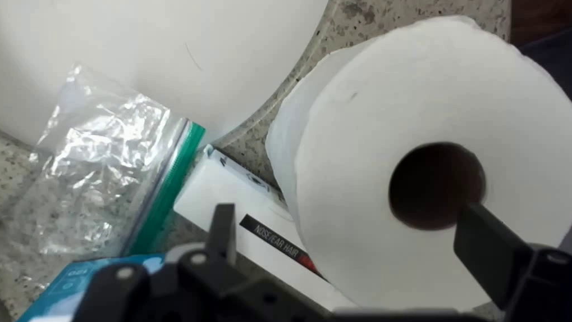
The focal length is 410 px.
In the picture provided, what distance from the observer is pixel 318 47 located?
11.08 inches

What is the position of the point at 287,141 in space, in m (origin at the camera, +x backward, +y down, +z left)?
(-0.209, -0.010, 0.000)

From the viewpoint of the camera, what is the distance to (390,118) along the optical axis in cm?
17.6

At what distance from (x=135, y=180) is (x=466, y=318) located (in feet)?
0.797

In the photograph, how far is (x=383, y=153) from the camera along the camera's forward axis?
179 millimetres

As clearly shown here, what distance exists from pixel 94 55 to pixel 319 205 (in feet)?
0.720

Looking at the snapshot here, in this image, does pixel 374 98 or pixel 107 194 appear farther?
pixel 107 194

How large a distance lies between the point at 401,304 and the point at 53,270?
0.246m

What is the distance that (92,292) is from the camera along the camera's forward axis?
9.8 cm

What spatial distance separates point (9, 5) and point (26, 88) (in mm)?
60

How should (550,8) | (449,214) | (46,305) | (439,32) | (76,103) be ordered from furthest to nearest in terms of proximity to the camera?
(550,8) → (76,103) → (46,305) → (449,214) → (439,32)

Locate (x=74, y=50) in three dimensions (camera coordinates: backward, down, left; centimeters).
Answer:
(-30.0, -8.2, 15.6)

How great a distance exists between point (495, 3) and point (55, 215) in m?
0.337

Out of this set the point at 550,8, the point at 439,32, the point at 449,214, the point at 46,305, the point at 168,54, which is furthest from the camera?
the point at 550,8

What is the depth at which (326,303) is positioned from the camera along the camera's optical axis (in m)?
0.277

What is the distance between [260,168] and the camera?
0.965 ft

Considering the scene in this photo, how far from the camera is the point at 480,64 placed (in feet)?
0.573

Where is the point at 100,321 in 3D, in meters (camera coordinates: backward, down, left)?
(-0.088, 0.035, 0.041)

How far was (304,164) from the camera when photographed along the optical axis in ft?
0.584

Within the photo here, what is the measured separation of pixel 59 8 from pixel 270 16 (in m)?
0.154

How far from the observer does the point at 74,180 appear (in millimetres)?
283

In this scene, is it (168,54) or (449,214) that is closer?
(449,214)

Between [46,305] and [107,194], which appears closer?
[46,305]
